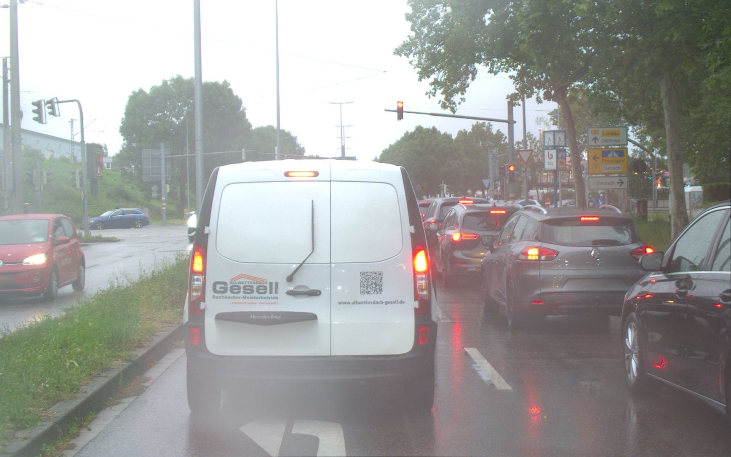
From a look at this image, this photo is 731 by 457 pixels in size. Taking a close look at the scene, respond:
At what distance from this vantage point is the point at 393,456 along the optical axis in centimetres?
861

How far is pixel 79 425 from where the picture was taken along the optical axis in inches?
326

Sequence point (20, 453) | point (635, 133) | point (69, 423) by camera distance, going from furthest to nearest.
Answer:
point (635, 133) > point (69, 423) > point (20, 453)

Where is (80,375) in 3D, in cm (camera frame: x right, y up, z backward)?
(-215, -114, -992)

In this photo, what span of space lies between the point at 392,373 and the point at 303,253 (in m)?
0.99

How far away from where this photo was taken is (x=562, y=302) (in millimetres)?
14597

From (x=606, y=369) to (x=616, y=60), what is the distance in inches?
1109

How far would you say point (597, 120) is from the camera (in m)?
46.7

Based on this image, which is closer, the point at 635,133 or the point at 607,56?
the point at 607,56

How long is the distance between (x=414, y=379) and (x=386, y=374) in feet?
0.61

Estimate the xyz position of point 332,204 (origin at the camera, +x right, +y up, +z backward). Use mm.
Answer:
(-205, 129, -8730)

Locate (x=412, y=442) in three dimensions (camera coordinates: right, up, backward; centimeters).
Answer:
(32, -143, -858)

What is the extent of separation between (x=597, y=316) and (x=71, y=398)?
730 centimetres

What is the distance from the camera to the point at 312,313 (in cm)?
866

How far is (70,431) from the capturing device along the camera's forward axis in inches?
319

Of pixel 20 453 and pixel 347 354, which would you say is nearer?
pixel 20 453

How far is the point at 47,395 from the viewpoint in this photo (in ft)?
29.5

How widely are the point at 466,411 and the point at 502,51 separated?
46635 millimetres

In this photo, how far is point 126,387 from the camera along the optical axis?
32.8 feet

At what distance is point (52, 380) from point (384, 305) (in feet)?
8.21

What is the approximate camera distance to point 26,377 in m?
9.52

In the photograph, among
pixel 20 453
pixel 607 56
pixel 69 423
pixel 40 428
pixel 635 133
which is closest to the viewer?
pixel 20 453

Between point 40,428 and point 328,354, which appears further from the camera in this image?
point 328,354
